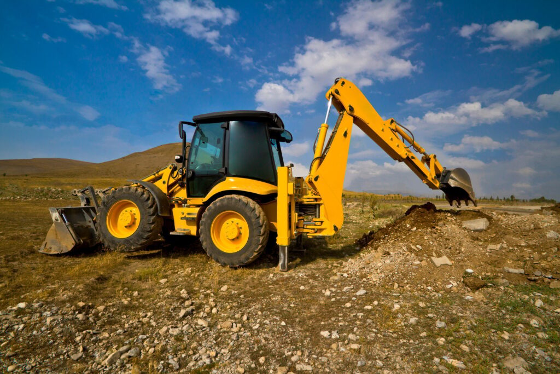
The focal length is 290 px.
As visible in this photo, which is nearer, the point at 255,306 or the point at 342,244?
the point at 255,306

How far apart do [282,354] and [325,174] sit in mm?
3185

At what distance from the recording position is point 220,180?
207 inches

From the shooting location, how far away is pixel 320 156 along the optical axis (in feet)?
17.4

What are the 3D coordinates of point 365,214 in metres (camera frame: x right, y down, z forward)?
(3.65, 1.17, 12.28)

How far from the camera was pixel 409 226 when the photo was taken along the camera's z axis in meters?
6.12

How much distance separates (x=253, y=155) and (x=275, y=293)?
8.13ft

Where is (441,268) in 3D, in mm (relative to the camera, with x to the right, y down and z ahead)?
(2481, 1251, 4391)

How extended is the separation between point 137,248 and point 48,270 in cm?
130

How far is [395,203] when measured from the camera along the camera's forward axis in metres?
19.2

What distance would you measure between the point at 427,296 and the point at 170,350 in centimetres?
311

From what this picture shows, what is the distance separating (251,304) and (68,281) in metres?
2.69

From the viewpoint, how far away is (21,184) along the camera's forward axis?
98.5 ft

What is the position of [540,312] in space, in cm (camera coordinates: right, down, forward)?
(288, 139, 316)

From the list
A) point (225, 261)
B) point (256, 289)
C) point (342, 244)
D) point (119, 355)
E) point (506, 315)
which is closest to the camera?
point (119, 355)

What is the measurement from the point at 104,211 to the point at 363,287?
4893 millimetres

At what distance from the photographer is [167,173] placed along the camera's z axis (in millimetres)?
5938

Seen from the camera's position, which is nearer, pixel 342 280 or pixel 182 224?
pixel 342 280

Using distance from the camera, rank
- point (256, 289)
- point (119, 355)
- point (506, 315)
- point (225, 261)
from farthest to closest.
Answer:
1. point (225, 261)
2. point (256, 289)
3. point (506, 315)
4. point (119, 355)

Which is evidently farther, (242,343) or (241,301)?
(241,301)

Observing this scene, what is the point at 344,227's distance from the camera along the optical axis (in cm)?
934

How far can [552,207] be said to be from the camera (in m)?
8.43

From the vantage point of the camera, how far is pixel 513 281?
3957 millimetres
